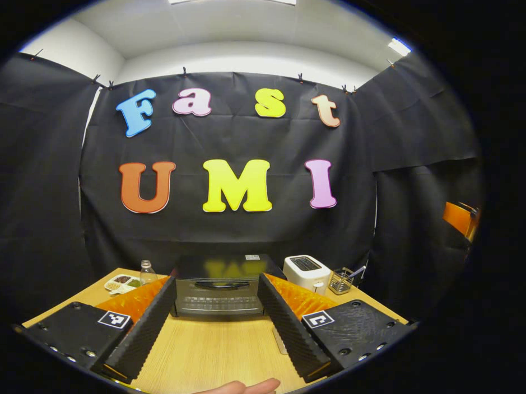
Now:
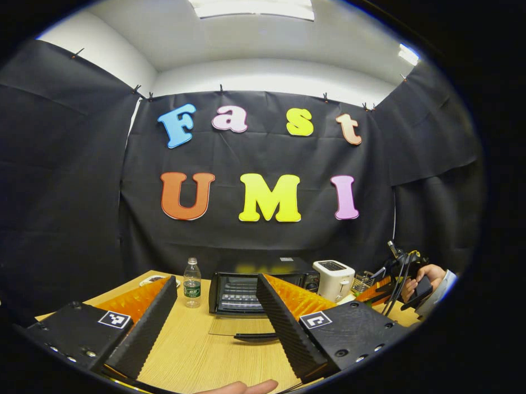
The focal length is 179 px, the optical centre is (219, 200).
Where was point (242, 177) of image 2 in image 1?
[206, 164]
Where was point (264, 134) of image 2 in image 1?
[230, 116]
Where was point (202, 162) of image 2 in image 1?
[162, 150]
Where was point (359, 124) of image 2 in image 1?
[337, 106]
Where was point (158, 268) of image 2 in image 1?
[126, 266]
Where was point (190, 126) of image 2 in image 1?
[149, 112]
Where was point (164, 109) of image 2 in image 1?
[123, 96]
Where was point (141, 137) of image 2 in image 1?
[99, 128]
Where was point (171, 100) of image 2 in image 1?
[131, 87]
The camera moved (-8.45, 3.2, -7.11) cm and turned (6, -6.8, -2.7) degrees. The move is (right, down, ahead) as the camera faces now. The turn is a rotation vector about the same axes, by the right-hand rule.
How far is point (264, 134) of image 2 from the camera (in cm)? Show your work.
Same point in image 1: (230, 116)
Lens distortion: too large to triangulate
Depth ≈ 97.6 cm
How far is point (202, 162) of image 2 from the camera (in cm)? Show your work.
Same point in image 1: (162, 150)
Lens distortion: too large to triangulate
Depth ≈ 98.1 cm
